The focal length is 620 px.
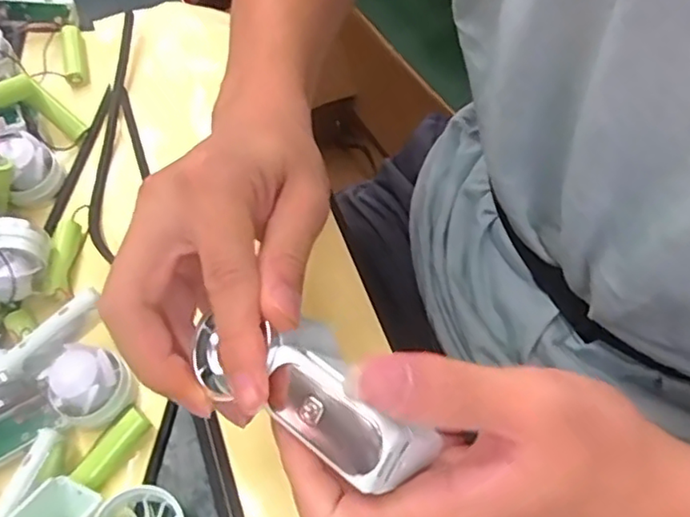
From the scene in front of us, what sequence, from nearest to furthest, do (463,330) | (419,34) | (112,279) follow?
(112,279), (463,330), (419,34)

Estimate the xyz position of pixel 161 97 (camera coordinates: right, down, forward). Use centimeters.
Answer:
(-12.9, -11.3, 43.4)

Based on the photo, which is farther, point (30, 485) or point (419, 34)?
point (419, 34)

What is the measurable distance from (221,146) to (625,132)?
181mm

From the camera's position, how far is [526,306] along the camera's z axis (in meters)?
0.438

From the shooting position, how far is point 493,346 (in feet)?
1.473

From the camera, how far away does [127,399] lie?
1.056ft

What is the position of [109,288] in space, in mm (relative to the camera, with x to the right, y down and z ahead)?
(-86, 11, 226)

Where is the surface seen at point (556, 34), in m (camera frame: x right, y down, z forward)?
(0.098, -0.104, 0.286)

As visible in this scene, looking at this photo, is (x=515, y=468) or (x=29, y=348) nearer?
(x=515, y=468)

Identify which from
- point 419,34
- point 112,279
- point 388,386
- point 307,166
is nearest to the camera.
point 388,386

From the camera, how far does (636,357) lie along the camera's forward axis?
41.3 cm

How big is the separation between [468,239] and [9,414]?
315 millimetres

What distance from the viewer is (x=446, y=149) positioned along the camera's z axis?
1.673 feet

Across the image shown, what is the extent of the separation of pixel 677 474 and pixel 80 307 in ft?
0.885

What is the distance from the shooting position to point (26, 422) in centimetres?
32.0

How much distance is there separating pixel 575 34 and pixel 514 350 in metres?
0.229

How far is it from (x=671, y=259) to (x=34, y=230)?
0.333 metres

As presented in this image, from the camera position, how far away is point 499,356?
0.447 meters

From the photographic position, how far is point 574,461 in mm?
197

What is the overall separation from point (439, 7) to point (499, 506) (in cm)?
142.7

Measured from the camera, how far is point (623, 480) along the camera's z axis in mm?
201

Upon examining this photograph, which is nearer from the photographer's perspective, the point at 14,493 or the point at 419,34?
the point at 14,493
